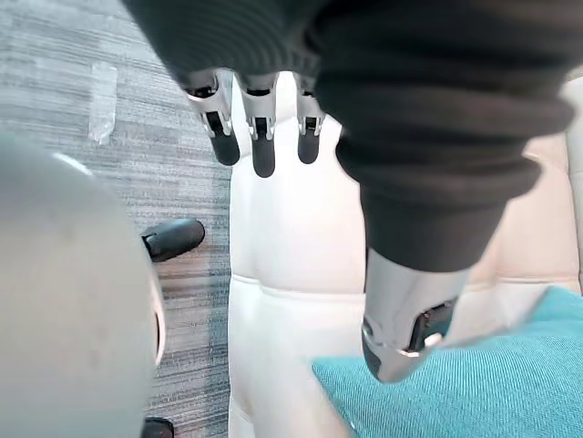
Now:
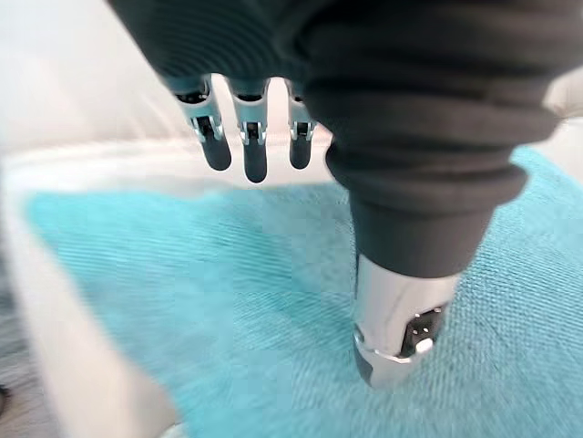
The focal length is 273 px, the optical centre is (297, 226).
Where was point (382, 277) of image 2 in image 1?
on the gripper
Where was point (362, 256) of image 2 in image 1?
on the gripper
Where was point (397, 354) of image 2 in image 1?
on the gripper
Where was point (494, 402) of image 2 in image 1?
out of view
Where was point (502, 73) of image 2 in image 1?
on the gripper
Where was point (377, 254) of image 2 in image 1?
on the gripper
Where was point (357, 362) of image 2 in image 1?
on the gripper
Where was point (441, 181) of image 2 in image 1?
on the gripper
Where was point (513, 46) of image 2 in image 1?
on the gripper
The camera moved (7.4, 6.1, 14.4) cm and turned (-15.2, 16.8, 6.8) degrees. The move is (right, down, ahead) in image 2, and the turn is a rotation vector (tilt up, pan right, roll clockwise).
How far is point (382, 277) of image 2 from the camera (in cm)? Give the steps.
Same point in image 1: it moves with the camera, so can't triangulate
Depth by eye: about 7.2 cm
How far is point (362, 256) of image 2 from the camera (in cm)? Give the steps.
Same point in image 1: it moves with the camera, so can't triangulate
Depth by eye: about 7.8 cm
